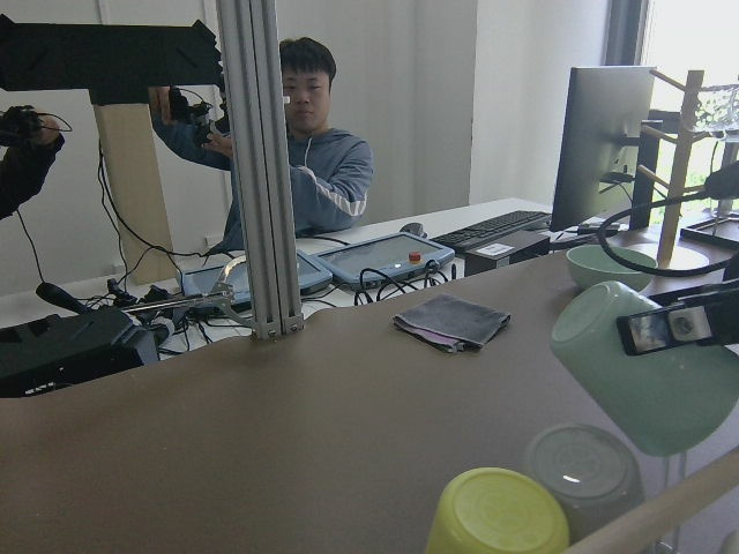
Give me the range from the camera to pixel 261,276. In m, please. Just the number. 0.700
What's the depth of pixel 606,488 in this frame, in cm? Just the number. 26.0
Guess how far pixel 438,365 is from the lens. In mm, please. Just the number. 665
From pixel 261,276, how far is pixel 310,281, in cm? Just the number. 43.6
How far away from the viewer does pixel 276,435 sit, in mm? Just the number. 546
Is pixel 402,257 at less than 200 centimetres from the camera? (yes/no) yes
